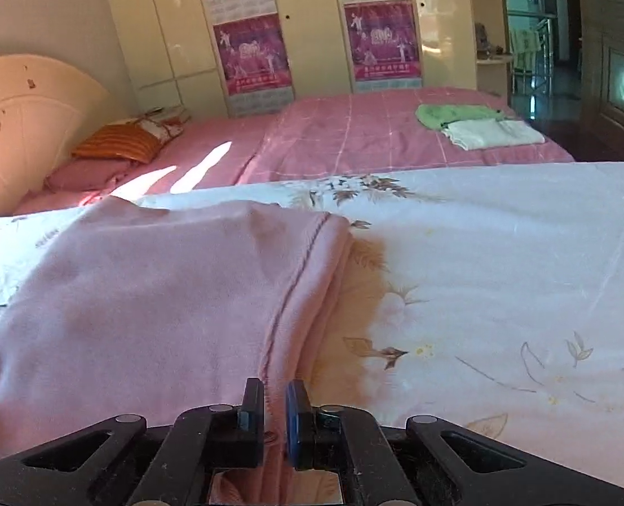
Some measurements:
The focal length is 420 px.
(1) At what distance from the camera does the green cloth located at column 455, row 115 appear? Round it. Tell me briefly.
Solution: Close to 1.4 m.
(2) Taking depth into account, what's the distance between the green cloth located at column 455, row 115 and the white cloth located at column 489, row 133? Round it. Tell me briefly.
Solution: Looks like 0.2 m.
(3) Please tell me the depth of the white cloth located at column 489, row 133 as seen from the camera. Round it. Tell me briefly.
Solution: The camera is 1.2 m from the white cloth located at column 489, row 133.
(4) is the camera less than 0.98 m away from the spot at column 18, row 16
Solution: No.
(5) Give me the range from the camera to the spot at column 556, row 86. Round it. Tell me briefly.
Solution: It's about 3.8 m away.
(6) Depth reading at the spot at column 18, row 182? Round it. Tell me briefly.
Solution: Roughly 1.4 m.
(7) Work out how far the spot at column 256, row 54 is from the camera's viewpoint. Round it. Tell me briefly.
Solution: Roughly 2.3 m from the viewpoint.
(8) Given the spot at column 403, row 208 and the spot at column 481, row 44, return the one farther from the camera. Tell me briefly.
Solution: The spot at column 481, row 44 is further away.
